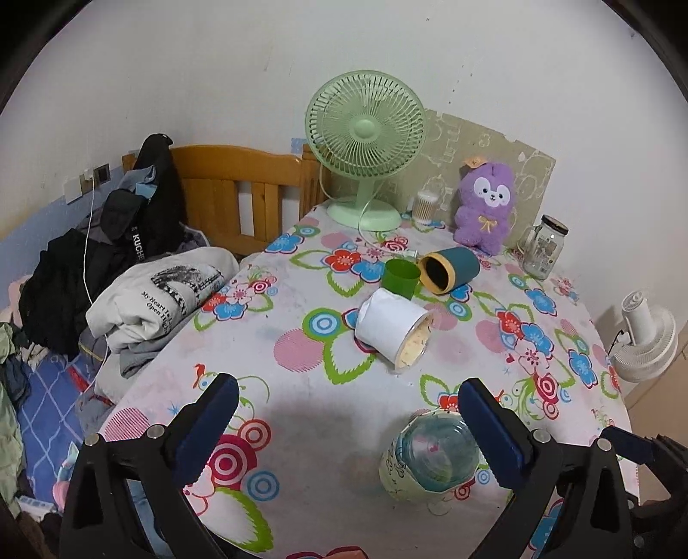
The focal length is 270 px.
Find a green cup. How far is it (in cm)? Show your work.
Pixel: (402, 274)
Opposite edges: (384, 270), (417, 283)
Size in the image = √((417 − 384)² + (283 − 270)²) = 35 px
Actual size ≈ 4.9 cm
Depth = focal length × actual size ÷ size in the image = 270 × 4.9 ÷ 35 = 37.8 cm
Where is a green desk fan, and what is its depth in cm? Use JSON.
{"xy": [364, 119], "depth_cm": 36.8}
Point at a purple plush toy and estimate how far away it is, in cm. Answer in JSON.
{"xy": [488, 197], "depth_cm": 49.7}
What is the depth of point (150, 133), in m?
0.67
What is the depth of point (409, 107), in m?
0.36
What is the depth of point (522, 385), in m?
0.28
